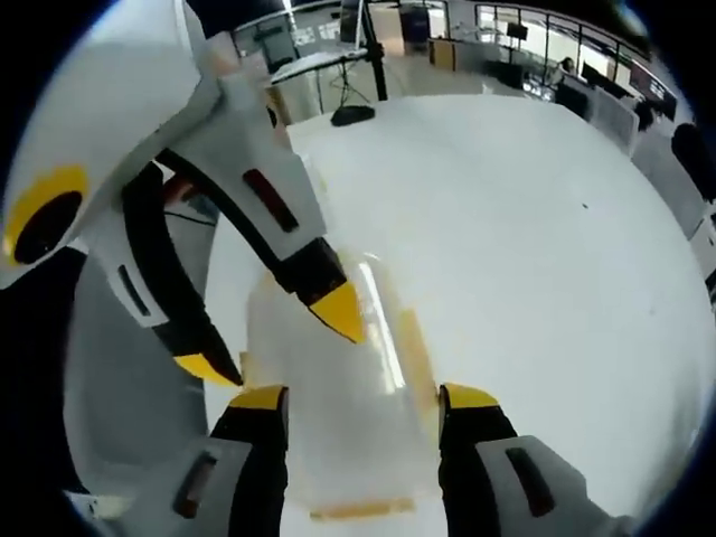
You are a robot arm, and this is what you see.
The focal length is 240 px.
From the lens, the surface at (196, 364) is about 9.4 centimeters away.
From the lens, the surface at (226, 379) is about 10.6 centimeters away.
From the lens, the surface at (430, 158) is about 33.7 centimeters away.
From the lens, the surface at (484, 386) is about 17.1 centimeters away.
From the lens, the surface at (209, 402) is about 19.9 centimeters away.
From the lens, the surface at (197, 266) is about 30.9 centimeters away.
